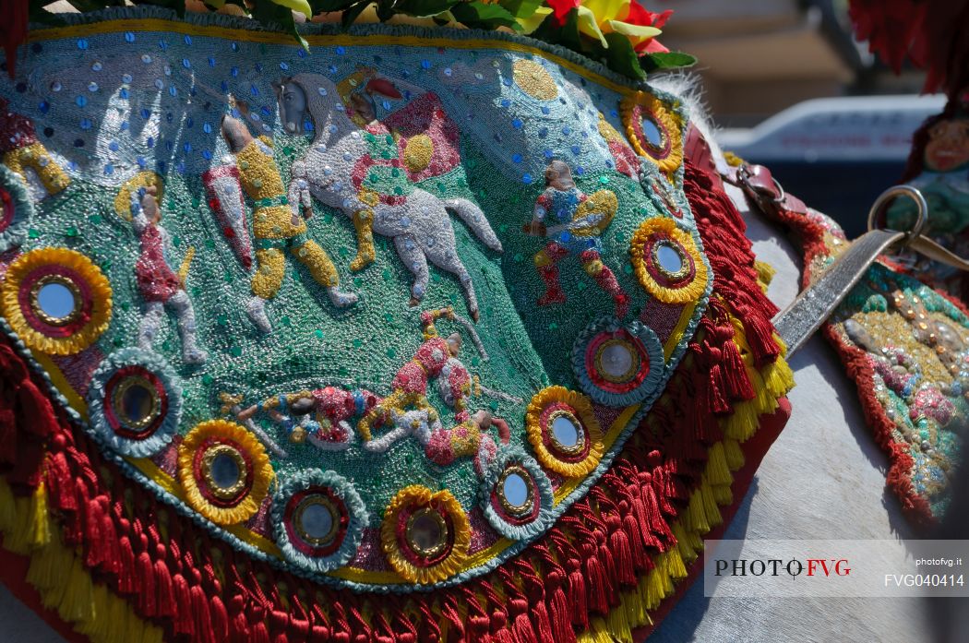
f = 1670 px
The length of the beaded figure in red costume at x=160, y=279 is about 10.1 cm.
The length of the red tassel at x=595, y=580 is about 4.6 cm.
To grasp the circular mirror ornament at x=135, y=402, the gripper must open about 6.1 cm.
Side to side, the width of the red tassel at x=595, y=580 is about 1.1 cm.
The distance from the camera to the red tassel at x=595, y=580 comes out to 103.4 cm.
